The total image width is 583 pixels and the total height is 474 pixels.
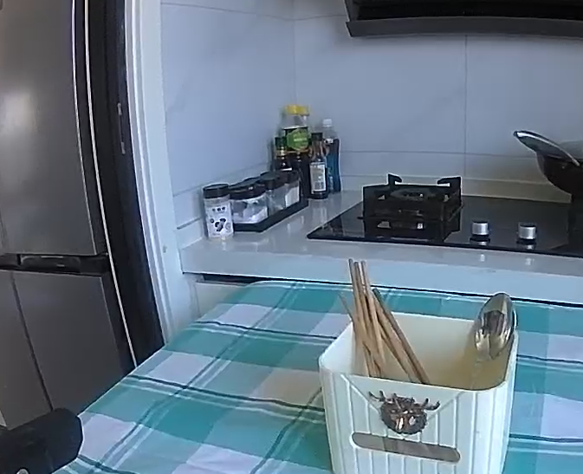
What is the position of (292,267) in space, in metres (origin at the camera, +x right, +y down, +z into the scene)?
(0.002, 0.055, 0.969)

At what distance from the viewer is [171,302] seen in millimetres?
1066

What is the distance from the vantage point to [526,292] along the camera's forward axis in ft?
2.555

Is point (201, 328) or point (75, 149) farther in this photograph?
point (75, 149)

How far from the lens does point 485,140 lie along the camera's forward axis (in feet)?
4.242

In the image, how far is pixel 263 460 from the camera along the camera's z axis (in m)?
0.507

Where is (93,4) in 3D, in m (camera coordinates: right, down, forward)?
(-0.412, -0.464, 0.936)

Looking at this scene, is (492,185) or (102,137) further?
(492,185)

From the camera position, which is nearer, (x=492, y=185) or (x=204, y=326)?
(x=204, y=326)

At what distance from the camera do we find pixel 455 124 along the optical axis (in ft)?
4.331

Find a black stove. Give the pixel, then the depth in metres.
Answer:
(506,236), 0.948 metres

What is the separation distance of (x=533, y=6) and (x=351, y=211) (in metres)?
0.648

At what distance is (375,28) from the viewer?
1267 millimetres

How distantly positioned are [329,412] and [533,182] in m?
1.045

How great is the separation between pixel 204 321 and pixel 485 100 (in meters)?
0.885

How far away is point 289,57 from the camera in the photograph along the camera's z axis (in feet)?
4.732

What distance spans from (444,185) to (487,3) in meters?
0.456

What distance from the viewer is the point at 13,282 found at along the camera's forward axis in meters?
1.338

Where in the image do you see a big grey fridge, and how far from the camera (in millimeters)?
(21,84), 1125 millimeters
